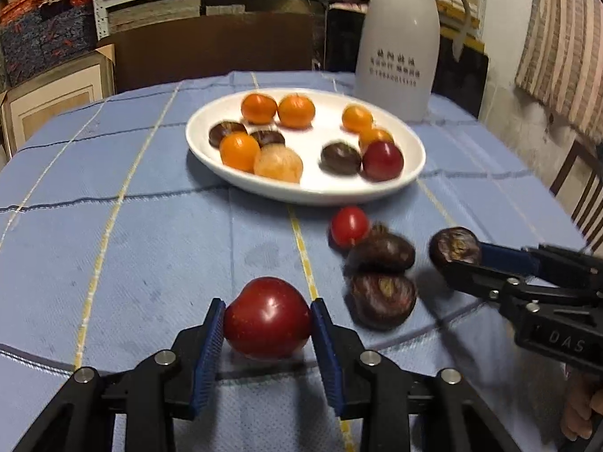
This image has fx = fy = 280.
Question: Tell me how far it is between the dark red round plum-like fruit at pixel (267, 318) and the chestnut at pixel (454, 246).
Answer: 13.3 centimetres

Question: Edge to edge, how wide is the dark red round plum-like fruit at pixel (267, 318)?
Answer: 3.5 centimetres

